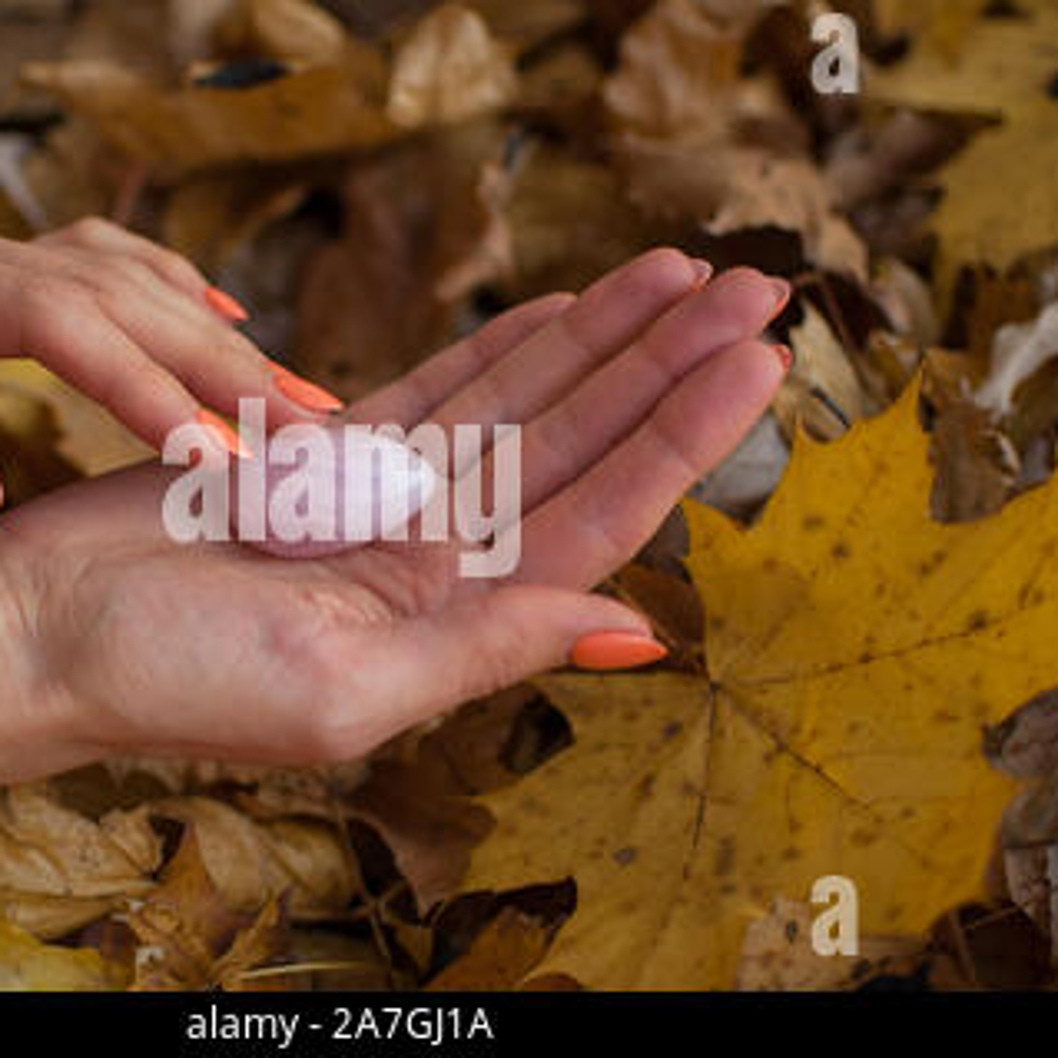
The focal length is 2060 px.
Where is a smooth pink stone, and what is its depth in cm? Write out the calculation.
Location: (333, 492)
Opposite edges: (230, 509), (432, 469)
Size in pixels = sqrt((432 - 230)^2 + (509 - 469)^2) = 206 px
True size: about 4.3 cm
Depth = focal length * true size / size in pixels = 2060 * 4.3 / 206 = 43.0 cm
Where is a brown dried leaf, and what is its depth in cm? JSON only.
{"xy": [4, 857], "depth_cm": 43.8}
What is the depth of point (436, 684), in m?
0.397
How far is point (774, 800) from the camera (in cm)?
41.8
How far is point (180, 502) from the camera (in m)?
0.440
